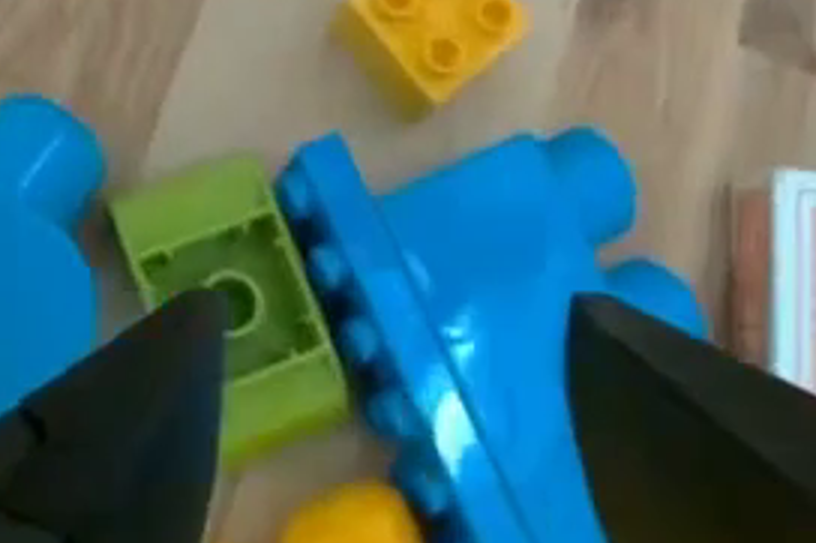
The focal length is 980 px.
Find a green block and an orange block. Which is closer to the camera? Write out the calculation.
Green block: at (202, 229), depth: about 19.7 cm
Orange block: at (430, 19), depth: about 21.9 cm
Compare the depths: 19.7 < 21.9
Answer: green block
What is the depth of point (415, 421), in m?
0.19
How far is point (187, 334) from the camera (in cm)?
9.1
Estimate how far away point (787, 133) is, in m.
0.25
